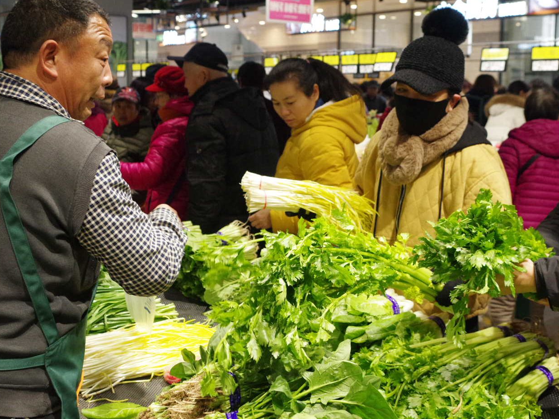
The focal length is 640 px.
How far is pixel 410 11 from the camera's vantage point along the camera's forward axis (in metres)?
16.1

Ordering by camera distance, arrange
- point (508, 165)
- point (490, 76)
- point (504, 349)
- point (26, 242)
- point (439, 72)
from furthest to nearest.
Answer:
point (490, 76) > point (508, 165) > point (439, 72) > point (504, 349) > point (26, 242)

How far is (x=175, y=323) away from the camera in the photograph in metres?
2.67

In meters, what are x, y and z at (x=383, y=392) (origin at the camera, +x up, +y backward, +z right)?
(-0.49, -1.74, 0.28)

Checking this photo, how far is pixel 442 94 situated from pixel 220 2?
51.3 feet

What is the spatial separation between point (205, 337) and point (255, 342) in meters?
0.87

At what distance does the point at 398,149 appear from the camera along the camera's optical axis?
257cm

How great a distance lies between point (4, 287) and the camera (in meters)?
1.58

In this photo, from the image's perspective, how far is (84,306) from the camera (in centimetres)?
176

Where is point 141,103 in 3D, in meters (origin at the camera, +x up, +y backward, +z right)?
(0.95, -5.73, -1.22)

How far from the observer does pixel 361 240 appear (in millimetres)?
2084

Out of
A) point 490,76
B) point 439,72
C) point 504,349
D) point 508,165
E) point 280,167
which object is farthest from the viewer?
point 490,76

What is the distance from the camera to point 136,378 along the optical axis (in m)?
2.32

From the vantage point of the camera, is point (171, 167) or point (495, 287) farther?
point (171, 167)

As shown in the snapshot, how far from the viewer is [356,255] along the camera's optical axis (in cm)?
201

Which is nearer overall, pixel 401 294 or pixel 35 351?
pixel 35 351

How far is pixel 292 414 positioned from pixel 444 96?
148 centimetres

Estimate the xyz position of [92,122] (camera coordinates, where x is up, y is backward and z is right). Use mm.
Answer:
(777, -5754, -1665)

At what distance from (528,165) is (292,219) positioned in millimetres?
2118

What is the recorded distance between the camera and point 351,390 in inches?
62.1

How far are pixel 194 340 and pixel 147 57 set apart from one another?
419 inches

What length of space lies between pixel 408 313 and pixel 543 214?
2717 mm

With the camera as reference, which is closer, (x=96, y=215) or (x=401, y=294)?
(x=96, y=215)
